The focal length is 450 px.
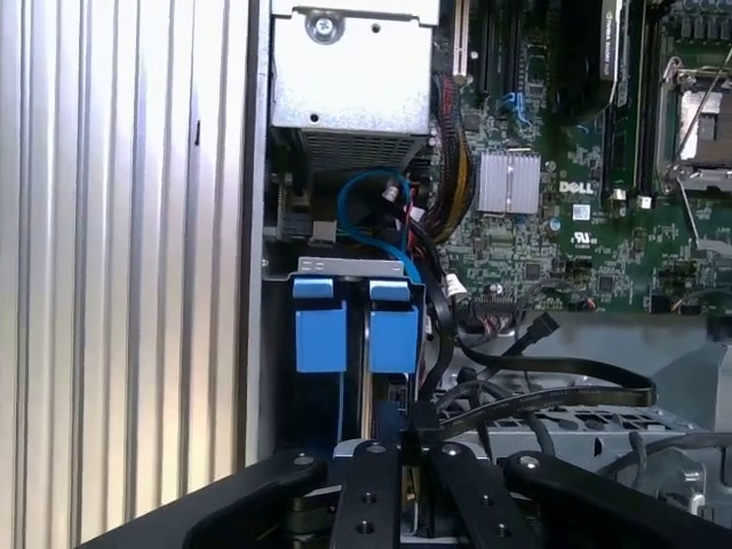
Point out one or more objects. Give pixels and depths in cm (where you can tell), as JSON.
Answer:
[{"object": "disk", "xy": [344, 332], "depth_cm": 19.0}, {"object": "dark cable", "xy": [549, 368]}, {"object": "motherboard", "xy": [595, 229], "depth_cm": 33.4}]

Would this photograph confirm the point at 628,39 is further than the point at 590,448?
Yes

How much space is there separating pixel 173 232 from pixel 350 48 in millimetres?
215

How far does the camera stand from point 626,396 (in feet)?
0.591

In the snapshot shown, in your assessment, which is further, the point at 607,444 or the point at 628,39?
the point at 628,39

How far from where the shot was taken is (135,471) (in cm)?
33.5

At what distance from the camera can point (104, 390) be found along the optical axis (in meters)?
0.331

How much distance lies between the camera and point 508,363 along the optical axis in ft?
0.970

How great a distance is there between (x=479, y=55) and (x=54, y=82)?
0.306 m

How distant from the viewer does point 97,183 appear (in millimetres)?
327

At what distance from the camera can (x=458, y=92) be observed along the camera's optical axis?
9.88 inches

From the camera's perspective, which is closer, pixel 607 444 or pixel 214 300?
pixel 607 444

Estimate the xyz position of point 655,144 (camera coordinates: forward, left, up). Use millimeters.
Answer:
(330, -213, 99)

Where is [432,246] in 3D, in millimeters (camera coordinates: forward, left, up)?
(248, -36, 18)

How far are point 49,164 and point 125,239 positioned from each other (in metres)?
0.076

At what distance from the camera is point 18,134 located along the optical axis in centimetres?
32.1

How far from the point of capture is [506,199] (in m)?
0.321

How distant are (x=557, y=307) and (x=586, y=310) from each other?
0.066 ft
